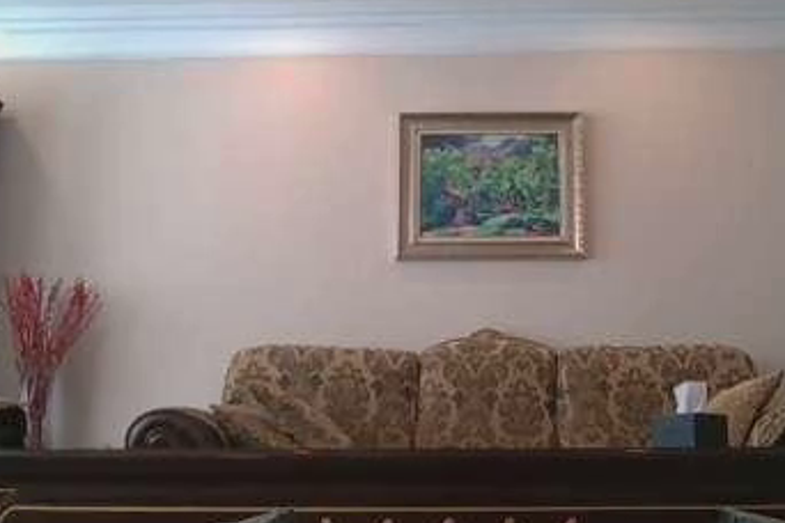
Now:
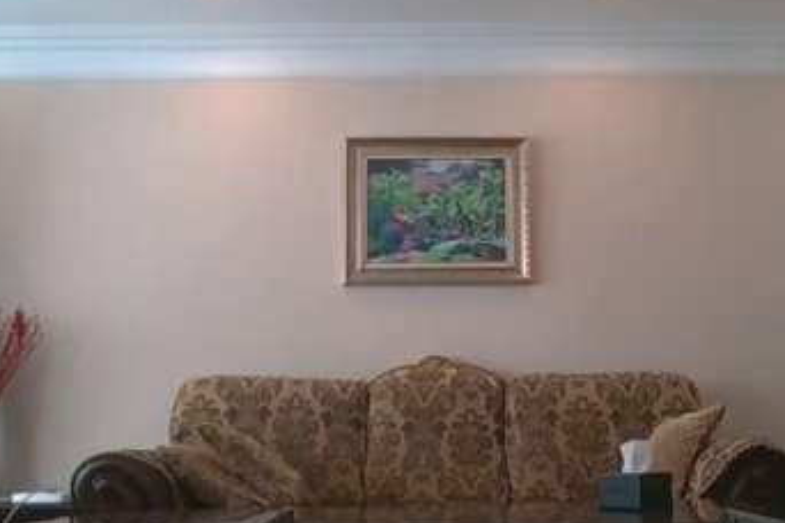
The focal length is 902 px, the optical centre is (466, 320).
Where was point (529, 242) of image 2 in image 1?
[582, 216]
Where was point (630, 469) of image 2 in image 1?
[686, 412]
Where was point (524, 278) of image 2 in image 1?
[577, 252]
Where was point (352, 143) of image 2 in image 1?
[405, 119]
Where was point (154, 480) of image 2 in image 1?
[207, 436]
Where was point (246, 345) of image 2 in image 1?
[299, 317]
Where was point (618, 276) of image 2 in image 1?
[673, 251]
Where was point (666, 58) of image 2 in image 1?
[723, 32]
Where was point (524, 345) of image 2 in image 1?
[577, 319]
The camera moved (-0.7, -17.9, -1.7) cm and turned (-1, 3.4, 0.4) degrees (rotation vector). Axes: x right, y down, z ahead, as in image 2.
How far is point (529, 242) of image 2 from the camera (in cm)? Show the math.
In image 1: (582, 216)
Lens distortion: small
Without the rotation = (582, 216) rotated by (1, -3.4, -0.4) degrees = (527, 200)
Parallax in y = 200 − 242 = -42 px
Pixels from centre = 200 − 320 = -120 px
Depth = (focal length × move down − pixels from centre × move ahead) / parallax = (902 × (-17.9) − (-120) × (-1.7)) / (-42) = (-16145.8 − 204) / (-42) = -16349.8 / (-42) = 389.3 cm
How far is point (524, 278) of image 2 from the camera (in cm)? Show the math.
In image 1: (577, 252)
Lens distortion: small
Without the rotation = (577, 252) rotated by (1, -3.4, -0.4) degrees = (523, 236)
Parallax in y = 236 − 278 = -42 px
Pixels from centre = 236 − 320 = -84 px
Depth = (focal length × move down − pixels from centre × move ahead) / parallax = (902 × (-17.9) − (-84) × (-1.7)) / (-42) = (-16145.8 − 142.8) / (-42) = -16288.6 / (-42) = 387.8 cm
